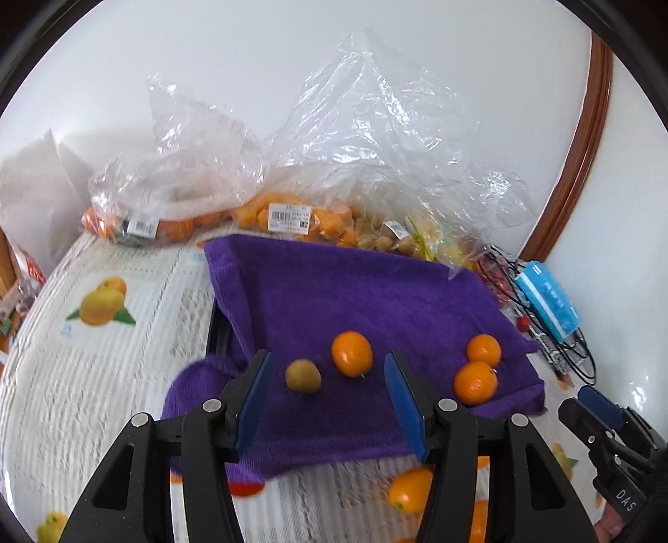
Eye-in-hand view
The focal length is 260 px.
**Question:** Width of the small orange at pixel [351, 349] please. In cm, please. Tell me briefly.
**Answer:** Something like 3.2 centimetres.

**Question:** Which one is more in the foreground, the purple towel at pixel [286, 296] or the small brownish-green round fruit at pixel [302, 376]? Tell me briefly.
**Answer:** The small brownish-green round fruit is nearer.

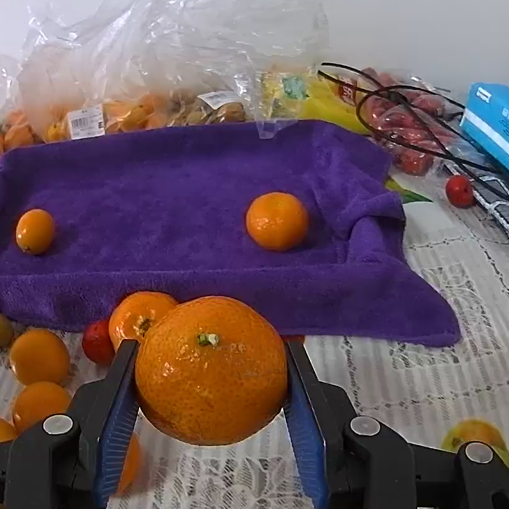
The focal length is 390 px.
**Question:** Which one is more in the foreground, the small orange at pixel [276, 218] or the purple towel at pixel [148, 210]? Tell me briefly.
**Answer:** The small orange is nearer.

